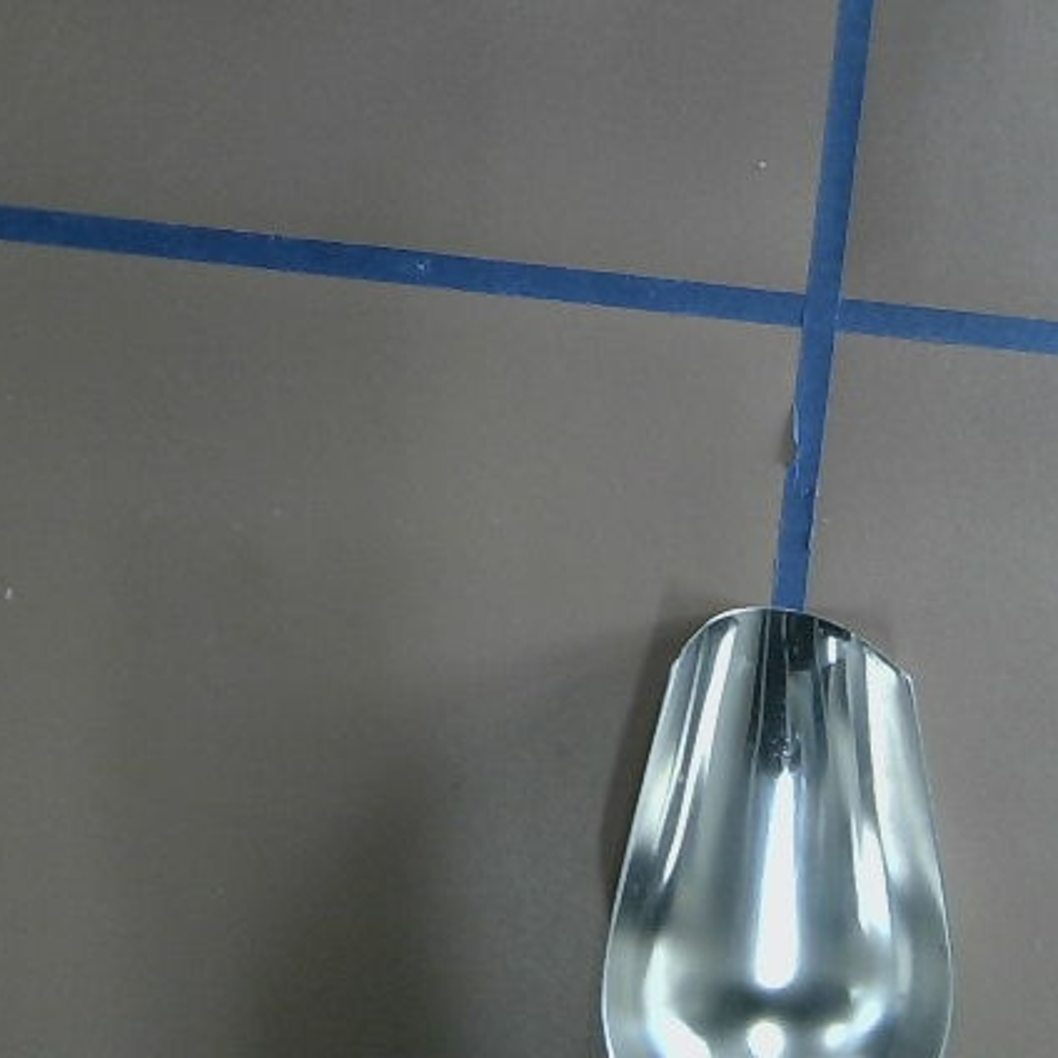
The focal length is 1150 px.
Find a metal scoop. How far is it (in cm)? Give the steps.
Pixel: (779, 926)
Endpoints: (632, 833), (934, 833)
Size in pixels = 934 - 632 = 302 px
True size ≈ 8.7 cm
Distance = focal length · true size / size in pixels = 1150 · 8.7 / 302 = 33.1 cm
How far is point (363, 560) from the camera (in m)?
0.34
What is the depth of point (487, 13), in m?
0.34
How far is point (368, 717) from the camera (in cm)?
34.0
